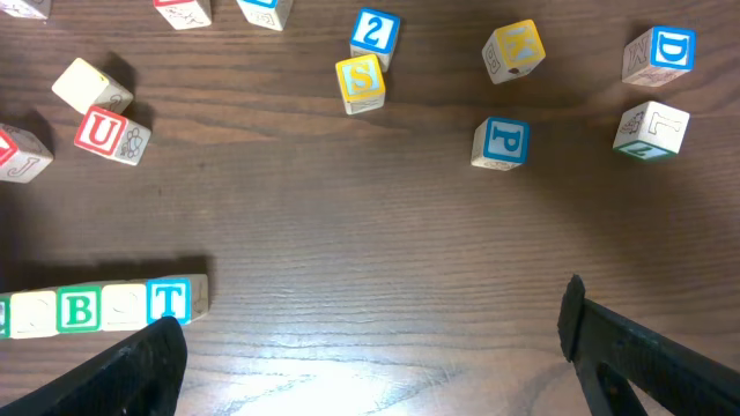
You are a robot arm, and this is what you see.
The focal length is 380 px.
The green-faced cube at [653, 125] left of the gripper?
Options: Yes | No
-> No
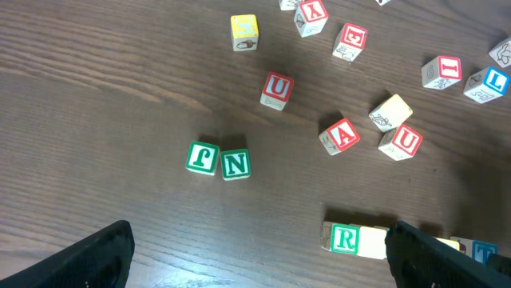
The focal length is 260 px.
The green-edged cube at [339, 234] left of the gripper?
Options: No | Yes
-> No
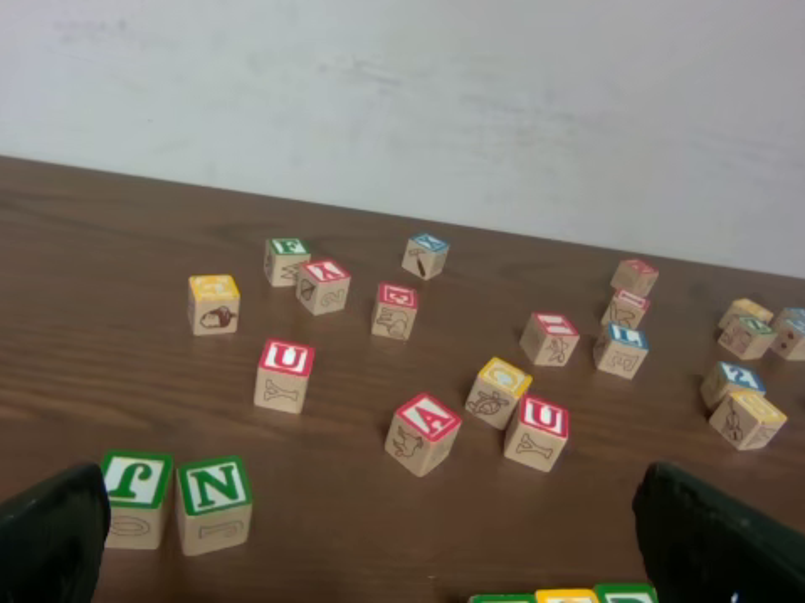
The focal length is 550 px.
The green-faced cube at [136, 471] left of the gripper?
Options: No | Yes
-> Yes
